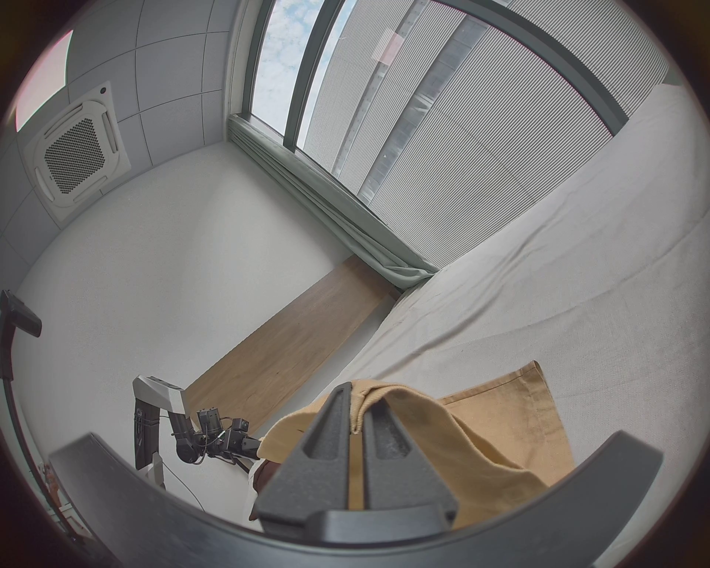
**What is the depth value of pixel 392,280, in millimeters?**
1290

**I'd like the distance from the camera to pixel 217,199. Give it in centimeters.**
126.9

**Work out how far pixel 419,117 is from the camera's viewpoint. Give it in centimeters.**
76.6

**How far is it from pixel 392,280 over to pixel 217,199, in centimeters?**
151.6

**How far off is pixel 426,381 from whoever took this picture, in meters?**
0.389

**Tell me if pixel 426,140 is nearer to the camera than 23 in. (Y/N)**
N

